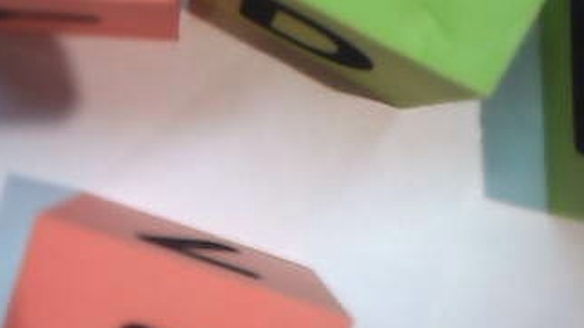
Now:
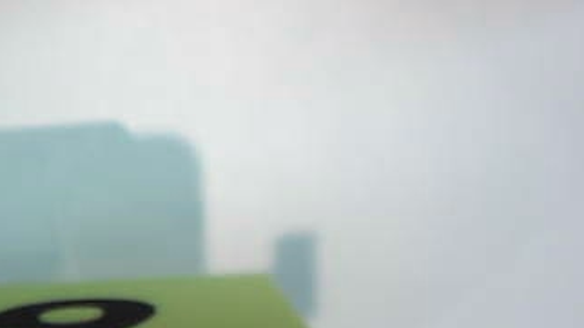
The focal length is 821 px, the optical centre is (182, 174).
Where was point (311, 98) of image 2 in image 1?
out of view
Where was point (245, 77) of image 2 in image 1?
out of view
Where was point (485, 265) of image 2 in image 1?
out of view
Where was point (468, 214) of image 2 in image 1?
out of view
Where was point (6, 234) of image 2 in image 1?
out of view
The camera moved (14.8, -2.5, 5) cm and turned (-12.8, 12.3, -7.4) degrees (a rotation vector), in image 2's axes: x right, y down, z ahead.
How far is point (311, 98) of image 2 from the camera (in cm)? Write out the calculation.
Same point in image 1: out of view, so can't triangulate
Depth by eye ≈ 15.1 cm
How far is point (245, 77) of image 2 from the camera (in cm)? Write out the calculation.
Same point in image 1: out of view, so can't triangulate
Depth by eye ≈ 14.8 cm
